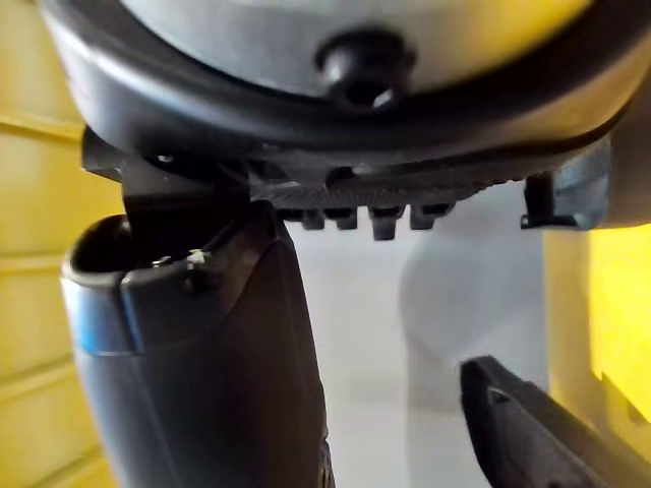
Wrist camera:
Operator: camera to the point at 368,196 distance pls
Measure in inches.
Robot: 2.7 inches.
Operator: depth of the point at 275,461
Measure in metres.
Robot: 0.068 metres.
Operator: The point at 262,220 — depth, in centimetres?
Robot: 7.9 centimetres.
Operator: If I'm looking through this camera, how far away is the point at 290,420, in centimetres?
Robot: 6.5 centimetres.
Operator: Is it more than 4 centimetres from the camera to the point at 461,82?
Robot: Yes.
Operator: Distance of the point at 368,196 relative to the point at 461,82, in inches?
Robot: 1.1 inches.
